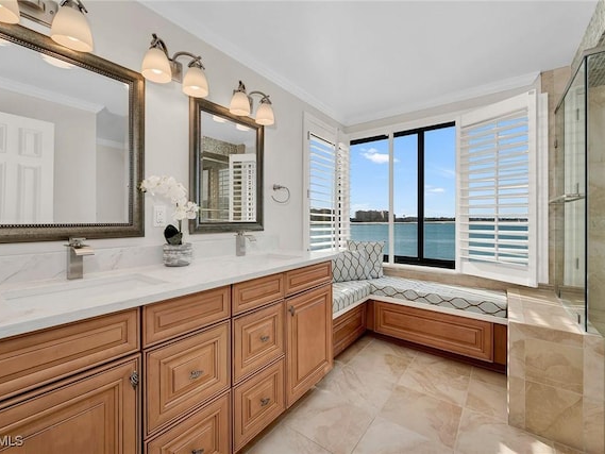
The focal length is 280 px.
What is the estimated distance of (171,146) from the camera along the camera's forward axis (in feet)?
5.32

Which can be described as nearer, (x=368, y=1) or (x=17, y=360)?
(x=17, y=360)

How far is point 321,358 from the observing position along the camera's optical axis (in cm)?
193

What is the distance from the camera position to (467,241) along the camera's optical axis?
2.78m

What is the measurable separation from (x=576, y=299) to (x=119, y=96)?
3.08 m

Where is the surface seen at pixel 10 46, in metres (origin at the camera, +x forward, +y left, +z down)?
(1.07, 1.19, -0.73)

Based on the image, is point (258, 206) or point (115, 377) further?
point (258, 206)

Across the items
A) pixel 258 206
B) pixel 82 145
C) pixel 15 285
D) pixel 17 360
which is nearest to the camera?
pixel 17 360

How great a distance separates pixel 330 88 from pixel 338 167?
2.98 feet

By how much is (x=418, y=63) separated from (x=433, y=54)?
135mm

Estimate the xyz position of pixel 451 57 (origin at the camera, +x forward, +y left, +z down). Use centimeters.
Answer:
(225, -118, -135)

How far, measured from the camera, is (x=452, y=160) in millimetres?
3047

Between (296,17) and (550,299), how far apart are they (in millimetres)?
2824

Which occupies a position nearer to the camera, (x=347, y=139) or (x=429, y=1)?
(x=429, y=1)

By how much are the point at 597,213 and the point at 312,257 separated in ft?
6.57

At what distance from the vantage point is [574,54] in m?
2.27

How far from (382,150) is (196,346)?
10.2ft

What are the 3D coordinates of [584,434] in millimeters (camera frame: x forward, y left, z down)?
(1563, -1517, 1120)

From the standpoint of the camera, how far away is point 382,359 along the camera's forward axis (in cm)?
250

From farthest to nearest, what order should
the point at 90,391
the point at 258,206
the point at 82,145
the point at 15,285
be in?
the point at 258,206
the point at 82,145
the point at 15,285
the point at 90,391

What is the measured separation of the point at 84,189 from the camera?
1.27 m

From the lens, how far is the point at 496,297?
2.50 meters

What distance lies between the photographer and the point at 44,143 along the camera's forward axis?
3.75 ft
